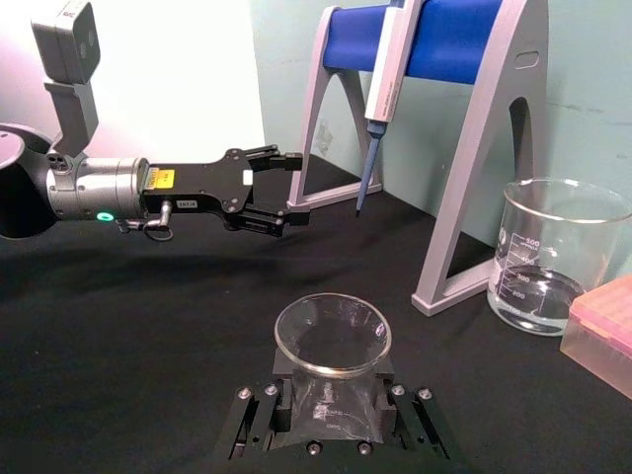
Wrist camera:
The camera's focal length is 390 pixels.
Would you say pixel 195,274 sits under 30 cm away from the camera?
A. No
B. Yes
A.
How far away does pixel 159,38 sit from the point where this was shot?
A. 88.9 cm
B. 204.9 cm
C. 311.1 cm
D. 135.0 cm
A.
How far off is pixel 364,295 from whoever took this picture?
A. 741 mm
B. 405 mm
B.
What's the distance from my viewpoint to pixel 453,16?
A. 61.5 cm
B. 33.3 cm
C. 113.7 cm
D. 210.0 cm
B.
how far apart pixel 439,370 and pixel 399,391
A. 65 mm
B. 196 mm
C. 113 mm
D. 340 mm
B.
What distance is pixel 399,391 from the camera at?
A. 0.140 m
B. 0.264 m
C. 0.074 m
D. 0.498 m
A.
